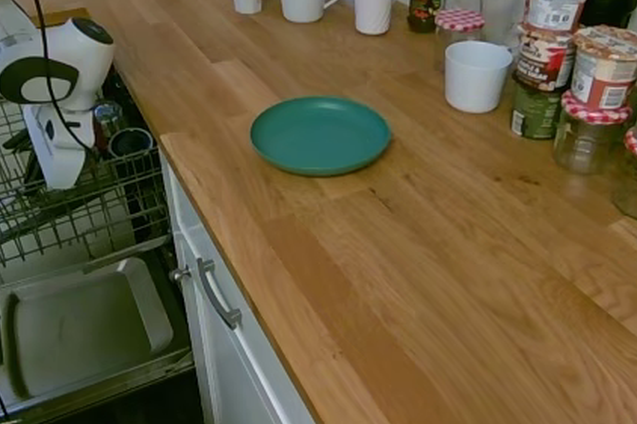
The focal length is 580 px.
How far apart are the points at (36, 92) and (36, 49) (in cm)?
6.2
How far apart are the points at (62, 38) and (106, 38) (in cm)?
6.5
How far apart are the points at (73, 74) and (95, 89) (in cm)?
6.8
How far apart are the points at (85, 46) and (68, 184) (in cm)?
23.4
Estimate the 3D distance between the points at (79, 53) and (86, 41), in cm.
2.1
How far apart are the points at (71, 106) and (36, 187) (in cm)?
20.8
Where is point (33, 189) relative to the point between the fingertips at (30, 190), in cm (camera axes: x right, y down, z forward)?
1.2, -0.4, -1.4
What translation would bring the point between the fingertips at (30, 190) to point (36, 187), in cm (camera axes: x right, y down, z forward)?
1.7, -0.6, -1.3
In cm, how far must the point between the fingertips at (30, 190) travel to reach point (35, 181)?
4.0
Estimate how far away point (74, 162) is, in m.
0.932
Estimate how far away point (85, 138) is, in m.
0.930
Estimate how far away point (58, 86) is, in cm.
85.3
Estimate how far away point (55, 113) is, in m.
0.919
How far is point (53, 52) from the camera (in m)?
0.842
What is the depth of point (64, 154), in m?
0.918
